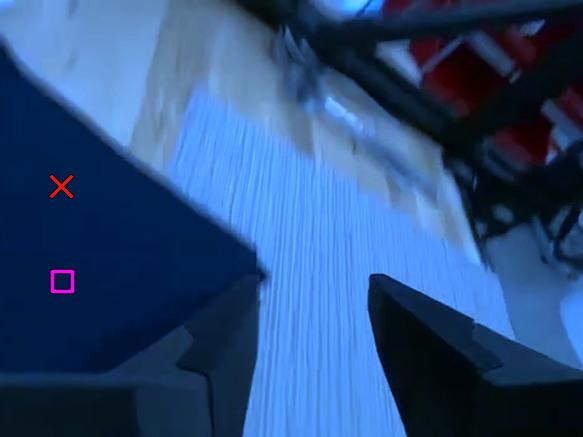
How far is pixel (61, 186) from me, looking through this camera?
Depth: 17 cm.
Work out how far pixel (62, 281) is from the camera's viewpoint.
It's 16 cm away.
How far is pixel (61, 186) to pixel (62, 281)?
Approximately 4 cm.
